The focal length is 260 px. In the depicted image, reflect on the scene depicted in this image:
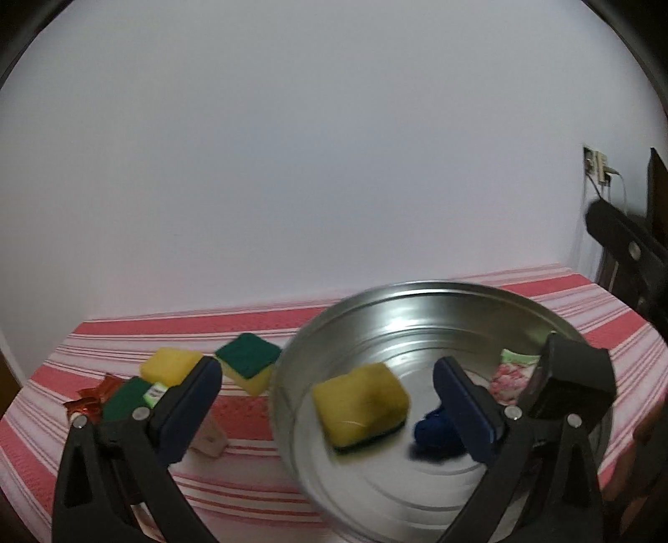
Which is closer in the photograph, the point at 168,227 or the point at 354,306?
the point at 354,306

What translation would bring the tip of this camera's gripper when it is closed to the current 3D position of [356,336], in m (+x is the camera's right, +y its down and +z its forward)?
(0.030, 0.020, 0.130)

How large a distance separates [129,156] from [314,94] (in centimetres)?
31.7

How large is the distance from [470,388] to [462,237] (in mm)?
353

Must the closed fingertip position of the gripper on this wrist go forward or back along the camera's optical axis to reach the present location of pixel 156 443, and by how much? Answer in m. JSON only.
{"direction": "back", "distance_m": 0.077}

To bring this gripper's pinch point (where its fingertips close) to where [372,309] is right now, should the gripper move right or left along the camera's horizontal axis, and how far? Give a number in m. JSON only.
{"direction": "right", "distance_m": 0.048}

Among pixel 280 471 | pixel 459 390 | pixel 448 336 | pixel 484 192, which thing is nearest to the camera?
pixel 459 390

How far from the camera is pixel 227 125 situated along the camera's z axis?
0.288 metres

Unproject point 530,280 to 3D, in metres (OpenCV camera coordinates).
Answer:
(0.395, -0.005, 0.380)

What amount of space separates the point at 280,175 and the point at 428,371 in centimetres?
30.5

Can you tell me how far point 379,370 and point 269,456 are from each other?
0.400 ft

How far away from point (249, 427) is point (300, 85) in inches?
16.18

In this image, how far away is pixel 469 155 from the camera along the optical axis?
31.2 centimetres

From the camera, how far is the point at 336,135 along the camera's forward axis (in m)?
0.302

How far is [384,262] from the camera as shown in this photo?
38.3cm

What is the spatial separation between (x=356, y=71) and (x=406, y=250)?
28.1 centimetres

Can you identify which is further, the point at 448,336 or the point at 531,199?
the point at 531,199

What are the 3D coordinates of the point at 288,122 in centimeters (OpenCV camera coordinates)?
(-5.3, -21.7, 29.2)

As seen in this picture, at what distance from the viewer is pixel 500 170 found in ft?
1.051

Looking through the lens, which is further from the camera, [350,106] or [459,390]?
[350,106]

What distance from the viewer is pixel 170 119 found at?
27.2cm

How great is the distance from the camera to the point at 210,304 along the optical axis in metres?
0.406

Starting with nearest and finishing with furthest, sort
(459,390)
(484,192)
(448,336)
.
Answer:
(459,390) < (448,336) < (484,192)

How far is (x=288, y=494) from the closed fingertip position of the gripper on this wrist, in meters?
0.128

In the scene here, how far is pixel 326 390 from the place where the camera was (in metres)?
0.200

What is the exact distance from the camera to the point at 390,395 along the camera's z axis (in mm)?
185

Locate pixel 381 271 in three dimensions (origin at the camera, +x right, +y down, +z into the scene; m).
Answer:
(0.084, -0.019, 0.389)
